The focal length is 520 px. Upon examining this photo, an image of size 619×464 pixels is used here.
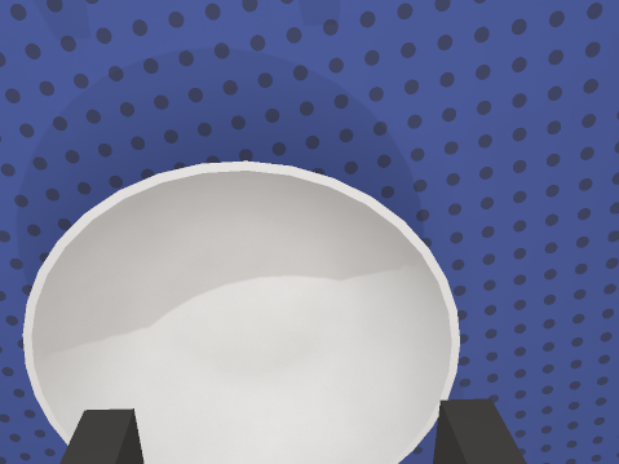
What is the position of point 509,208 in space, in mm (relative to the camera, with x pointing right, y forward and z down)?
(80, 215, -9)

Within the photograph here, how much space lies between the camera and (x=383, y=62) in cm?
18.7

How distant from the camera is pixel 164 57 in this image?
0.179 m

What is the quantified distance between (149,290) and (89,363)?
0.123ft

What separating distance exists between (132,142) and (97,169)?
0.018m

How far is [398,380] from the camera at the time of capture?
21.7cm

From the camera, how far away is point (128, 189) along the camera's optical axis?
156 millimetres

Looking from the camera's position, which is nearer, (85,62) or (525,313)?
(85,62)

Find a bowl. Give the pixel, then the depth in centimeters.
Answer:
(244, 319), 22.2 centimeters

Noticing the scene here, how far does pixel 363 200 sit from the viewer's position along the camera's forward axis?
16.5 centimetres

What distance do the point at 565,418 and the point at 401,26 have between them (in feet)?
0.675

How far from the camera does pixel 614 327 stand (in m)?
0.244

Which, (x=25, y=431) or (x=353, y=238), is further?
(x=25, y=431)

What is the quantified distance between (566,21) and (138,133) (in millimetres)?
157

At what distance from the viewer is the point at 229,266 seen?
211 millimetres

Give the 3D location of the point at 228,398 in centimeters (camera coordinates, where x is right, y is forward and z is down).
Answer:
(-3.8, 23.6, 7.7)

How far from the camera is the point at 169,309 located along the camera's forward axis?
217mm
